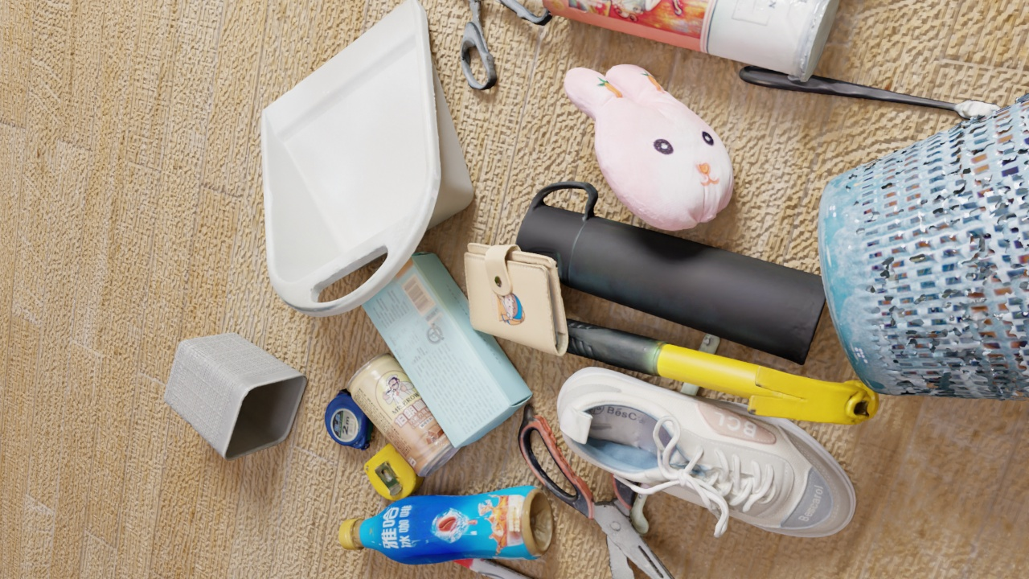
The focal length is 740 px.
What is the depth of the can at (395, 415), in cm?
71.5
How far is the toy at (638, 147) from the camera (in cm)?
56.8
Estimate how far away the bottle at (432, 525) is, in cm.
70.7
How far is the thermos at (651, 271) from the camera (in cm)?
58.5
